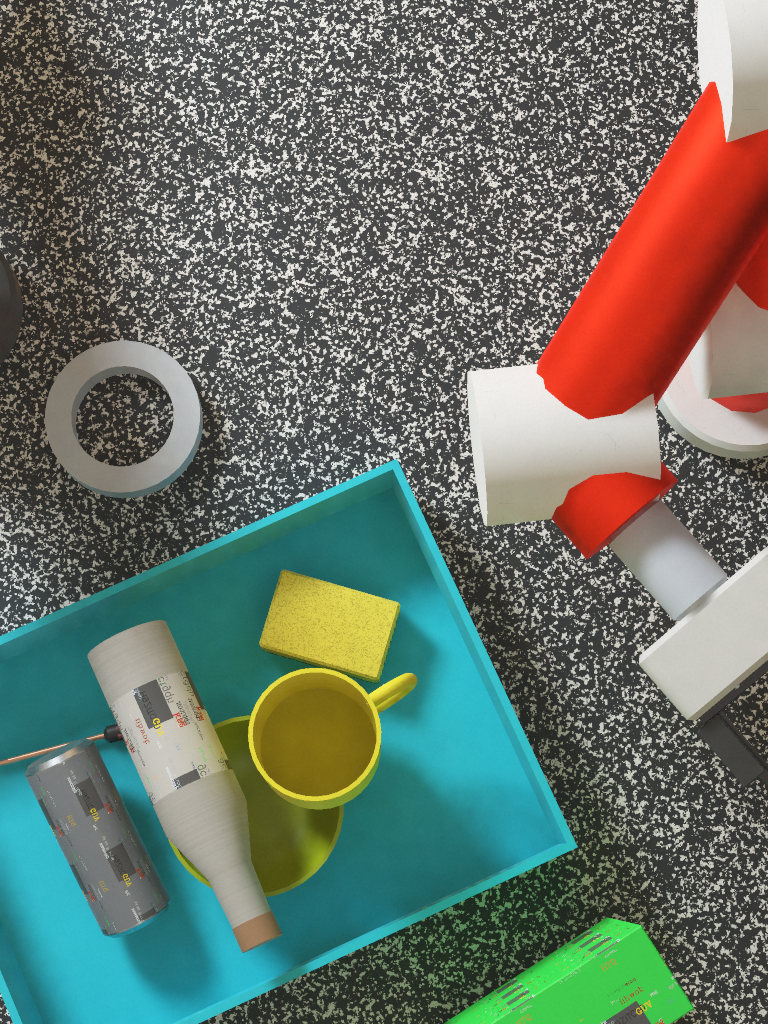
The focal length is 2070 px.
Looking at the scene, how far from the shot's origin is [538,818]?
4.923 feet

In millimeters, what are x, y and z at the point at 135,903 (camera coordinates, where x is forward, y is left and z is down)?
(1437, 173, 272)

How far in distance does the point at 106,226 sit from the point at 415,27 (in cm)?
28.6

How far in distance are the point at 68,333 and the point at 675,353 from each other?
1.644ft

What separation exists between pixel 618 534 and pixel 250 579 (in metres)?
0.32

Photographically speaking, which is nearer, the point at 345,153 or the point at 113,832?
the point at 113,832

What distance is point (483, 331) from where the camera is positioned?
1.56 m

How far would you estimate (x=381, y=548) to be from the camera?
1534 mm

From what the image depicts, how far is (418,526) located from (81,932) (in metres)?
0.38

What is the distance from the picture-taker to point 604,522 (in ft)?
4.31

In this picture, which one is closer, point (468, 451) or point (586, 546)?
point (586, 546)

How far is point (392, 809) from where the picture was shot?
4.927 ft

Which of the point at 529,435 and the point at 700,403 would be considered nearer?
the point at 529,435

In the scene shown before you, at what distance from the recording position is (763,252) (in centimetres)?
131.5

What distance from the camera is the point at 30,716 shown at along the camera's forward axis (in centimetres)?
151.3

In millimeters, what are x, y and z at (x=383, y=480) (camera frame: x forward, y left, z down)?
(1498, 0, -23)

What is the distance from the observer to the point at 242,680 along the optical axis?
151.8 centimetres
